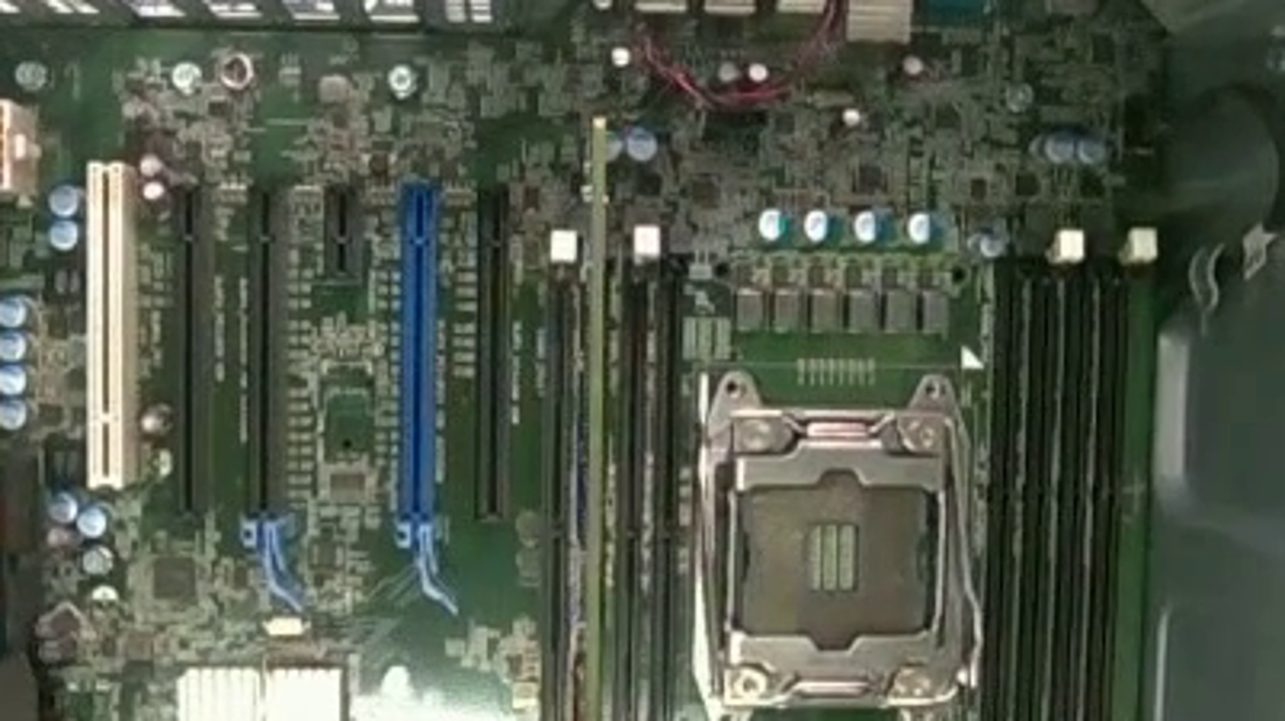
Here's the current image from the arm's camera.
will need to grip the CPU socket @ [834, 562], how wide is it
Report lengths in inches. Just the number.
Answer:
3.0
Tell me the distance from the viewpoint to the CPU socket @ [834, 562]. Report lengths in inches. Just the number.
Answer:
13.8
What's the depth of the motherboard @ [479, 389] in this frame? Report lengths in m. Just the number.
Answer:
0.343
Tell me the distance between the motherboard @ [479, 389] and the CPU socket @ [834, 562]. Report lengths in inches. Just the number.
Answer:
4.3
